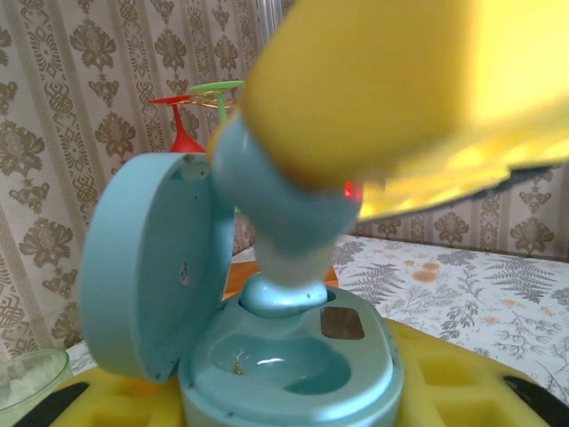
Q1. Does the camera see the round pale-blue plastic charging case at <294, 368> from a shorter distance than the small pale-blue earbud at <280, 205>? Yes or no?
A1. no

Q2. Estimate depth: the spot at pixel <87, 30>. No need to be exact.
A2. ~52 cm

Q3. Distance from camera: which is greater, the small brown rectangular plate at <342, 324> or the spot at pixel <147, 150>?
A3. the spot at pixel <147, 150>

Q4. Which has the lower depth value, the spot at pixel <227, 339> or the spot at pixel <36, 209>?
A4. the spot at pixel <227, 339>

Q5. What's nearer the camera in this picture, the spot at pixel <65, 266> or the spot at pixel <467, 227>?
A5. the spot at pixel <65, 266>

Q6. Checking: how far is the round pale-blue plastic charging case at <294, 368> from the spot at pixel <87, 30>? No need to be exact.
A6. ~63 cm

Q7. What's the camera depth reading for the spot at pixel <476, 342>? No need to be exact.
A7. ~42 cm

